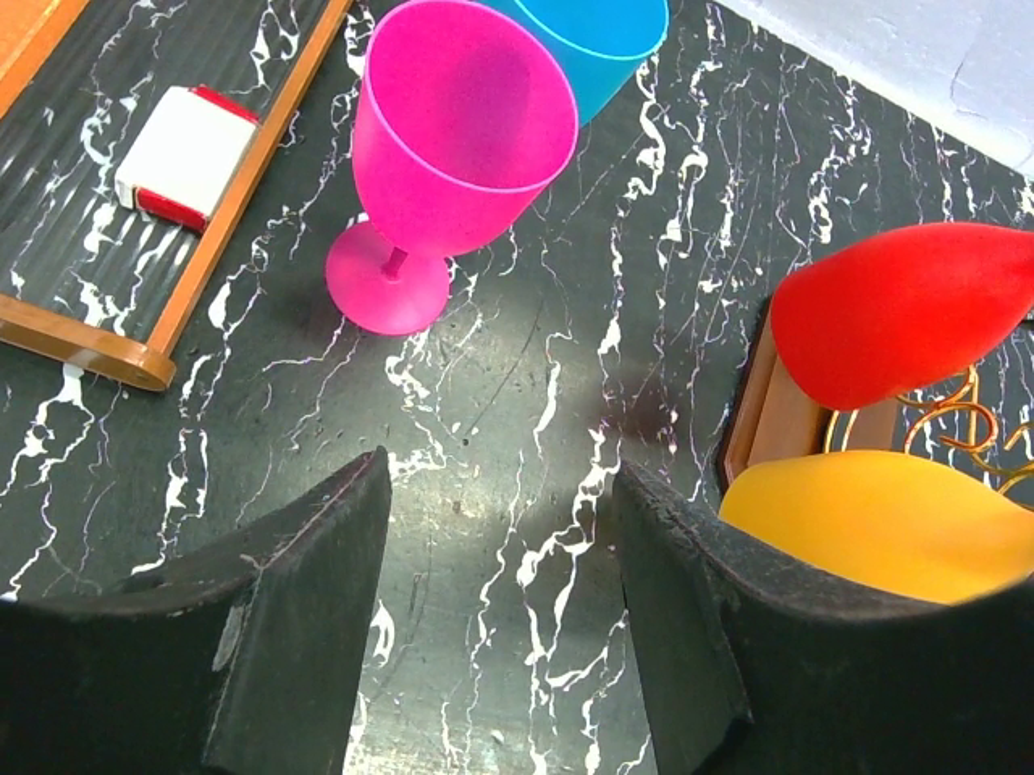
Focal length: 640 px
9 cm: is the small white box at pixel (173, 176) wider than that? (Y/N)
N
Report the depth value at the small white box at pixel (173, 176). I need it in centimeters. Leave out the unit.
32.7
